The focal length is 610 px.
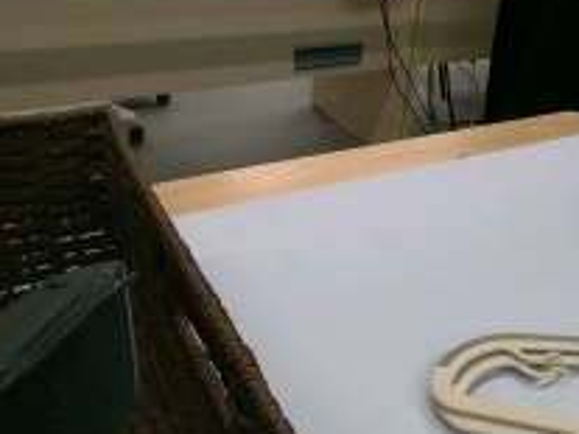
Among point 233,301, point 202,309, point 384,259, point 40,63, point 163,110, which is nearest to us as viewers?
point 202,309

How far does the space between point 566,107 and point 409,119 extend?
0.504 metres

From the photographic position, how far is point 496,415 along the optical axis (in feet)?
1.021

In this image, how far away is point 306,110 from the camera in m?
2.313

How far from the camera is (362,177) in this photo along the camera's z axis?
56.0 cm

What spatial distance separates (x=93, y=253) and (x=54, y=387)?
34.7 centimetres

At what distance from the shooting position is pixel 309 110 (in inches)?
91.10

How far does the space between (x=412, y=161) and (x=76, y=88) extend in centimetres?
106.4

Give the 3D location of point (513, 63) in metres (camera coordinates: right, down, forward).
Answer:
(0.591, -0.405, 1.569)

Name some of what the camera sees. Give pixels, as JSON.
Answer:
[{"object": "hanger", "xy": [577, 404]}]

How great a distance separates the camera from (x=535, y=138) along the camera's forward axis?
0.703m

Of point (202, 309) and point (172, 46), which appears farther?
point (172, 46)

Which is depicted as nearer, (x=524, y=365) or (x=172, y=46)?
(x=524, y=365)

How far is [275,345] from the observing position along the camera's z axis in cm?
36.7

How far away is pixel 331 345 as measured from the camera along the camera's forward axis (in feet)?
1.204

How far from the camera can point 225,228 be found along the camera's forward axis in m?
0.480

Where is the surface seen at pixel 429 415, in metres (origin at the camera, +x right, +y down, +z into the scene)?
(0.076, 0.108, 0.320)

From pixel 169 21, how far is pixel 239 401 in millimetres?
1417
